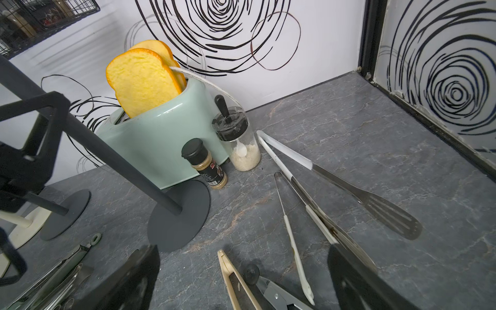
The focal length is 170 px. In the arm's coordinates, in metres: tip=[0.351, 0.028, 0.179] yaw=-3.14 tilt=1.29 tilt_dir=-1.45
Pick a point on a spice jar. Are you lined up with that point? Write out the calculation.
Spice jar: pixel (195, 152)
Where the gripper would land if lowered straight down: (291, 301)
Gap right in the picture ≈ -0.109 m
Gap up in the picture ≈ 0.171 m
Picture right, in the arm's axes = (cos(yaw), sin(yaw)) = (cos(-3.14), sin(-3.14)) = (-1.000, -0.002)
Picture up, in the arm's axes = (-sin(yaw), cos(yaw)) = (0.002, -1.000)
Move = gap right * picture right + gap up * picture up = -0.109 * (-1.000, -0.002) + 0.171 * (0.002, -1.000) = (0.109, -0.171) m
New position = tip + move = (0.351, 0.028) + (0.109, -0.171) = (0.460, -0.143) m
Length of the move = sqrt(0.109^2 + (-0.171)^2) = 0.203 m
Lined up (within 0.02 m)? 0.203 >= 0.02, so no
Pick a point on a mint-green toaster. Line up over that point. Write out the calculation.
Mint-green toaster: pixel (148, 138)
Where the gripper would land if lowered straight down: (291, 301)
Gap right in the picture ≈ -0.188 m
Gap up in the picture ≈ 0.199 m
Picture right, in the arm's axes = (cos(yaw), sin(yaw)) = (cos(-3.14), sin(-3.14)) = (-1.000, -0.002)
Picture up, in the arm's axes = (-sin(yaw), cos(yaw)) = (0.002, -1.000)
Move = gap right * picture right + gap up * picture up = -0.188 * (-1.000, -0.002) + 0.199 * (0.002, -1.000) = (0.188, -0.199) m
New position = tip + move = (0.351, 0.028) + (0.188, -0.199) = (0.539, -0.171) m
Length of the move = sqrt(0.188^2 + (-0.199)^2) = 0.274 m
Lined up to begin with (within 0.02 m)? 0.274 >= 0.02, so no
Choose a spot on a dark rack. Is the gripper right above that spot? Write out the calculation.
Dark rack: pixel (61, 12)
Where the gripper would land if lowered straight down: (291, 301)
Gap right in the picture ≈ -0.263 m
Gap up in the picture ≈ 0.319 m
Picture right, in the arm's axes = (cos(yaw), sin(yaw)) = (cos(-3.14), sin(-3.14)) = (-1.000, -0.002)
Picture up, in the arm's axes = (-sin(yaw), cos(yaw)) = (0.002, -1.000)
Move = gap right * picture right + gap up * picture up = -0.263 * (-1.000, -0.002) + 0.319 * (0.002, -1.000) = (0.264, -0.318) m
New position = tip + move = (0.351, 0.028) + (0.264, -0.318) = (0.615, -0.290) m
Length of the move = sqrt(0.264^2 + (-0.318)^2) = 0.413 m
Lined up (within 0.02 m)? 0.413 >= 0.02, so no
